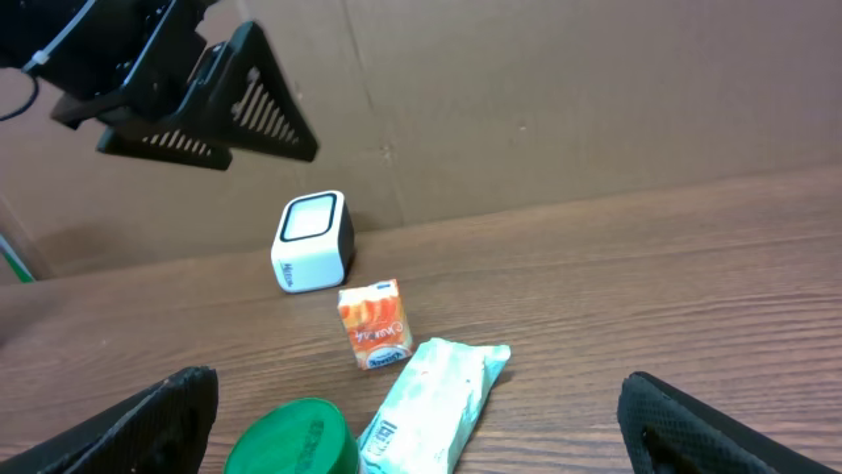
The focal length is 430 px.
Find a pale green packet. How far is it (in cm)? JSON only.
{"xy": [416, 435], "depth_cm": 28.4}
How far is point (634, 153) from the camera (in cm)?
55.7
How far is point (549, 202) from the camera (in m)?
0.61
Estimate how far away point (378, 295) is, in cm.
35.1
